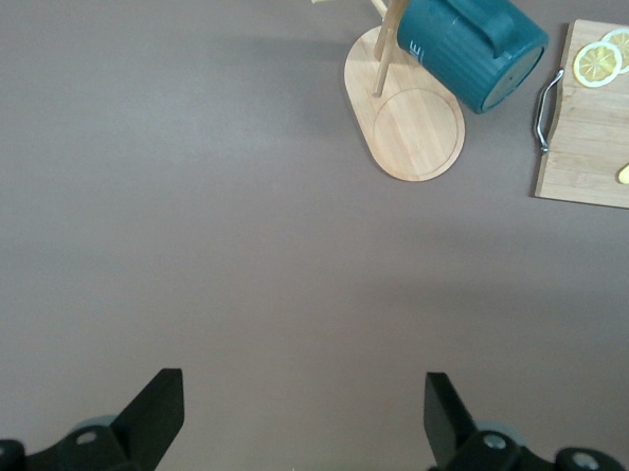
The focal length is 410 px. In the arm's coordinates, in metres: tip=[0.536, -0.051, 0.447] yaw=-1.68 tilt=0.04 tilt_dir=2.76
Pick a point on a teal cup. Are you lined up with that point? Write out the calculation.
Teal cup: pixel (460, 29)
Going straight down, the gripper lands at: (327, 243)
Gap right in the image ≈ 0.110 m
Gap up in the image ≈ 0.201 m
Image right, in the arm's axes = (cos(yaw), sin(yaw)) = (cos(-1.68), sin(-1.68)) = (-0.109, -0.994)
Image up, in the arm's axes = (-sin(yaw), cos(yaw)) = (0.994, -0.109)
Move = gap right * image right + gap up * image up = 0.110 * (-0.109, -0.994) + 0.201 * (0.994, -0.109) = (0.188, -0.131) m
New position = tip + move = (0.536, -0.051) + (0.188, -0.131) = (0.724, -0.182) m
Distance to move = sqrt(0.188^2 + (-0.131)^2) = 0.229 m
Lined up (within 0.02 m)? 0.229 >= 0.02, so no
